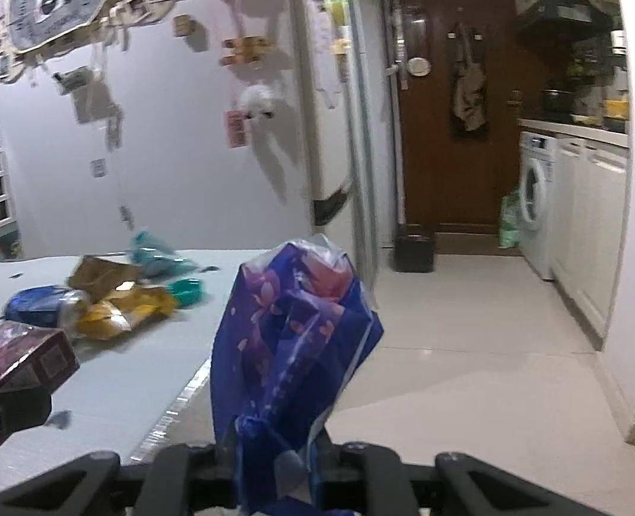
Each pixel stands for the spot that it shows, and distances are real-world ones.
distance from the spot at (353, 424) to the spot at (610, 508) is roughly 0.89 meters
The camera sees the spot at (610, 508) at a depth of 0.89 meters.
In this image, the depth of the spot at (513, 297) is roughly 2.23 meters.
Between the spot at (294, 41) and the spot at (91, 144), the one that lies farther from the camera is the spot at (91, 144).
The camera is separated from the spot at (353, 424) by 1.39 meters.
